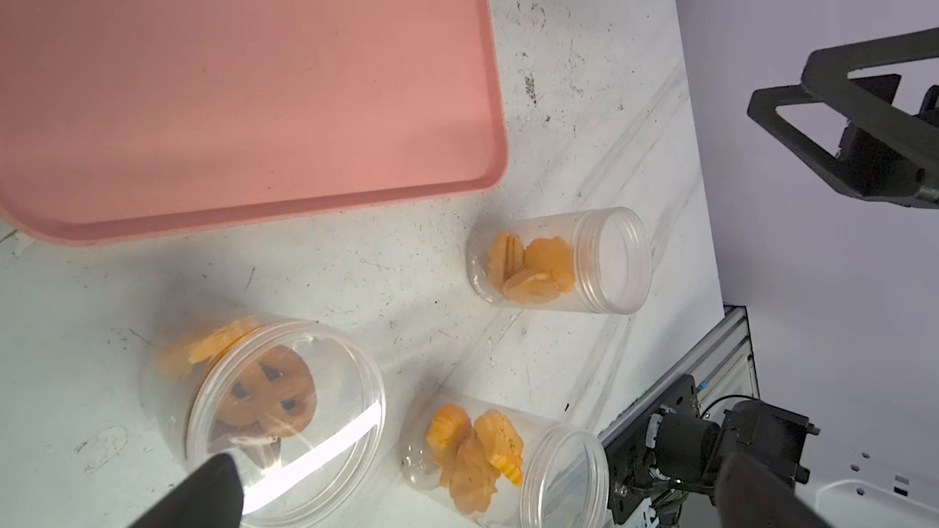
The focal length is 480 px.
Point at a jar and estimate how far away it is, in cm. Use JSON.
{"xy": [513, 469], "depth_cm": 25.9}
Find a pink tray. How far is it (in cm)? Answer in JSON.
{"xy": [222, 20], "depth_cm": 26.5}
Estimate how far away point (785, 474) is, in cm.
41.4
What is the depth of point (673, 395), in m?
0.57
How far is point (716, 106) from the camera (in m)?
0.71
